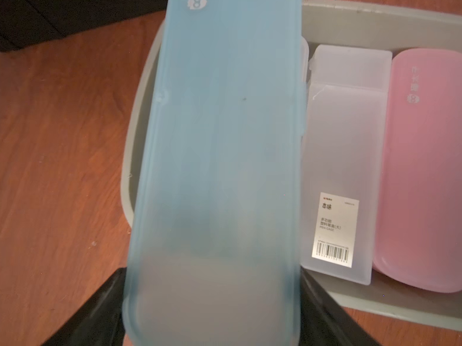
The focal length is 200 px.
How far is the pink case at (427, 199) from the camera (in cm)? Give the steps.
Actual span ≈ 22.0 cm
Edges: (420, 287), (441, 49)
Span in pixels = √((441 - 420)² + (287 - 49)²) = 239 px
Distance from the camera = focal length · actual span / span in pixels = 200 · 22.0 / 239 = 18.4 cm
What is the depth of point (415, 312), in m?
0.162
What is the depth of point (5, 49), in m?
0.275
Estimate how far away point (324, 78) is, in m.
0.214
